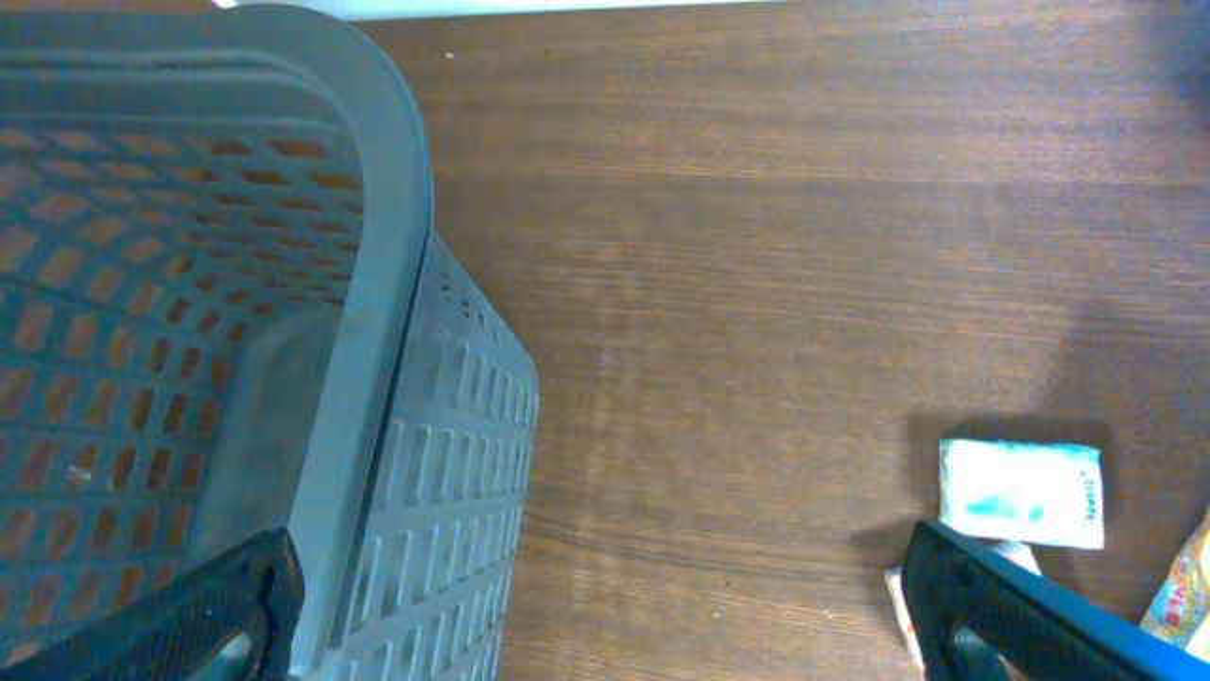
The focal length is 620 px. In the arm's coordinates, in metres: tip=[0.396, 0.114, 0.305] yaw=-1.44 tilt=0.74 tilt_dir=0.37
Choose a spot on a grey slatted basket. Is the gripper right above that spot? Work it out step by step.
Grey slatted basket: at (267, 367)
Where the gripper would land: (707, 517)
Offset right in the picture ≈ -0.318 m
Offset up in the picture ≈ 0.103 m
Picture right, in the arm's axes = (cos(yaw), sin(yaw)) = (cos(-1.44), sin(-1.44)) = (0.130, -0.991)
Picture up, in the arm's axes = (-sin(yaw), cos(yaw)) = (0.991, 0.130)
Move = offset right × picture right + offset up × picture up = -0.318 × (0.130, -0.991) + 0.103 × (0.991, 0.130) = (0.061, 0.329) m
Goal = tip + move = (0.396, 0.114) + (0.061, 0.329) = (0.457, 0.443) m
Distance to move = √(0.061² + 0.329²) = 0.335 m
Lined up (within 0.02 m)? 0.335 ≥ 0.02, so no
